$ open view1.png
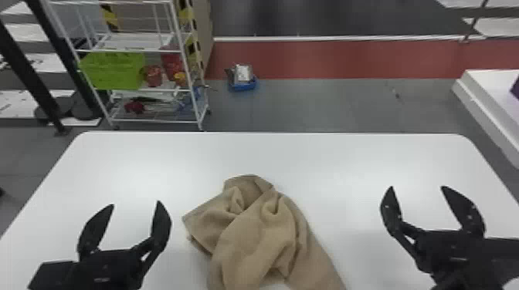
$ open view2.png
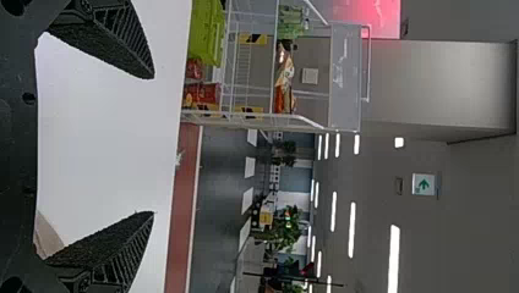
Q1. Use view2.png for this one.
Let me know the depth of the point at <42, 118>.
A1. Approximately 0.23 m

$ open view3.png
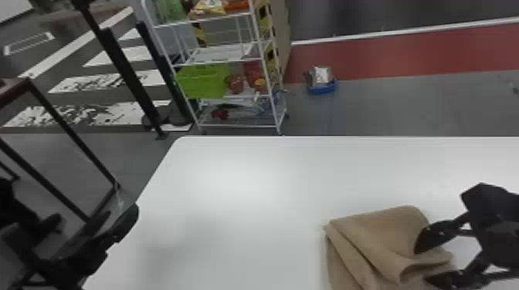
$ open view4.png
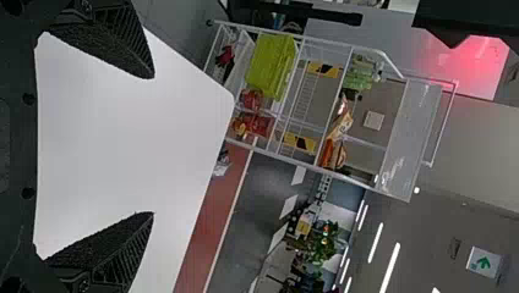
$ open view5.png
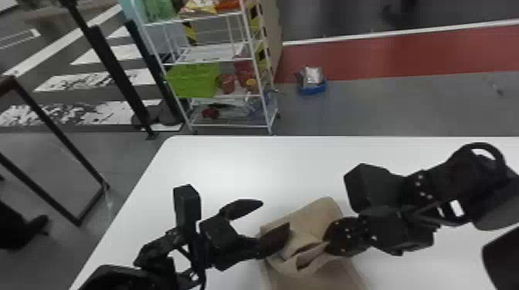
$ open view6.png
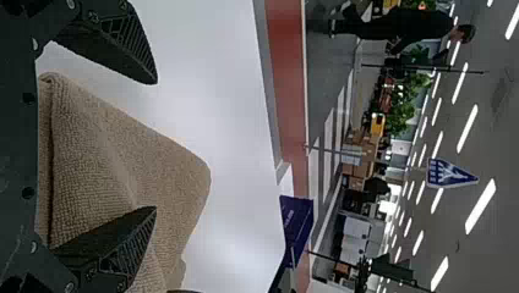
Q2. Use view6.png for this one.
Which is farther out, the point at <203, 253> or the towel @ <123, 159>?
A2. The point at <203, 253>

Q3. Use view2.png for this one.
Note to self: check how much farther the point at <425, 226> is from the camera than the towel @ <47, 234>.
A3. Approximately 2.85 m

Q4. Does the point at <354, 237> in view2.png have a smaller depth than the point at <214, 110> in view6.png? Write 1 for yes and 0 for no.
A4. 0

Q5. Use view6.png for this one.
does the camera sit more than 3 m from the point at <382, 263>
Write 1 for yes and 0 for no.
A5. 1

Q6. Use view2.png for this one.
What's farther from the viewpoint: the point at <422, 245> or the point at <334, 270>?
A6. The point at <334, 270>

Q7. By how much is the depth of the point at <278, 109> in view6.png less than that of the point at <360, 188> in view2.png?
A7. 3.11 m

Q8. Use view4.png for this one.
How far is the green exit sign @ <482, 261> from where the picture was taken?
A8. Approximately 2.49 m

